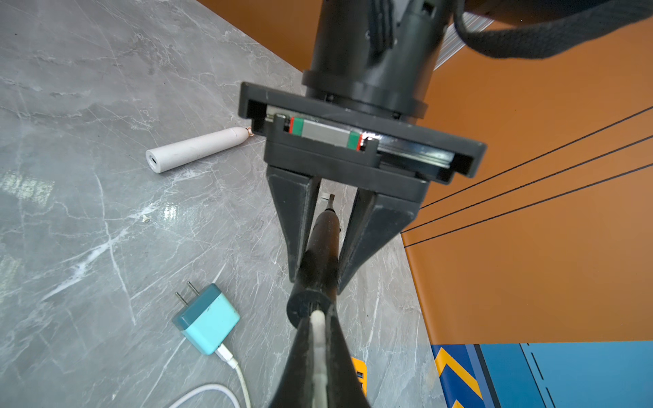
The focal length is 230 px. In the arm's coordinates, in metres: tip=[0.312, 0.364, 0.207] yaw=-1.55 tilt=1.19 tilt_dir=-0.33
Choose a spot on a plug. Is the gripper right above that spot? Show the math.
Plug: at (207, 319)
Spot straight below the gripper: (195, 348)
Gap right in the picture ≈ 0.002 m
Gap up in the picture ≈ 0.022 m
Picture right, in the arm's axes = (cos(yaw), sin(yaw)) = (cos(-1.55), sin(-1.55)) = (0.021, -1.000)
Picture up, in the arm's axes = (-sin(yaw), cos(yaw)) = (1.000, 0.021)
Move = gap right × picture right + gap up × picture up = 0.002 × (0.021, -1.000) + 0.022 × (1.000, 0.021) = (0.022, -0.002) m
New position = tip + move = (0.312, 0.364) + (0.022, -0.002) = (0.334, 0.362) m
Length of the move = √(0.022² + (-0.002)²) = 0.022 m
Lined up (within 0.02 m)? 0.022 ≥ 0.02, so no
